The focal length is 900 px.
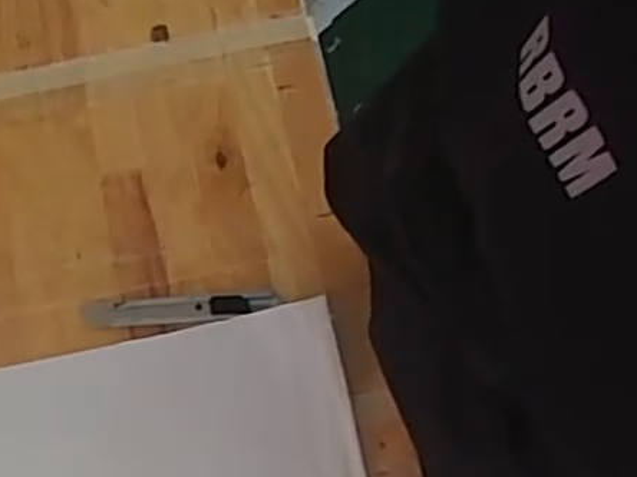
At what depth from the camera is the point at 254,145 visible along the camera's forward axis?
29.01 inches

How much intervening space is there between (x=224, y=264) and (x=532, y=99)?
0.428m

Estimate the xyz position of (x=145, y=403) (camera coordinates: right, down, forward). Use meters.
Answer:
(-0.131, 0.125, 0.675)

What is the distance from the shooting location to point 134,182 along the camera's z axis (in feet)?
2.376

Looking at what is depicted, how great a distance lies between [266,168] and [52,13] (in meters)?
0.230

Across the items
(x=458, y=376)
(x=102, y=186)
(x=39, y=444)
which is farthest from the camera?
(x=102, y=186)

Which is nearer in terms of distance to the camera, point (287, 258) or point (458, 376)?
point (458, 376)

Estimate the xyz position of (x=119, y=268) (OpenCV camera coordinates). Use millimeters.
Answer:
(-157, 24, 702)

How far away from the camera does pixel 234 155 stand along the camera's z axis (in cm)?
73.5

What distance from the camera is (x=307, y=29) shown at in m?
0.768

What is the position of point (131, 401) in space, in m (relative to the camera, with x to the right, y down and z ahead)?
(-0.141, 0.123, 0.673)

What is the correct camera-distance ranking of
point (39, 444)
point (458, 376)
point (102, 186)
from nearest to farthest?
point (458, 376) → point (39, 444) → point (102, 186)

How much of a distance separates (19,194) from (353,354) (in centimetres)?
29.6

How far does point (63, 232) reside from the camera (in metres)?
0.706

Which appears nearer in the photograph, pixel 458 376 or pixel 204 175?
pixel 458 376

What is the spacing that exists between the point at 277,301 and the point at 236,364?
0.188 feet

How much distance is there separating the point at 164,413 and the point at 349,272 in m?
0.177

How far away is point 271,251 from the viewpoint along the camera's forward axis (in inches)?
27.96

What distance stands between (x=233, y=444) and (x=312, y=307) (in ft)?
0.390

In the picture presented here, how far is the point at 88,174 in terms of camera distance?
72.1 centimetres

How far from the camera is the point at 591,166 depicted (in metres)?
0.301

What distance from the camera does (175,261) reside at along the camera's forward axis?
70.8cm
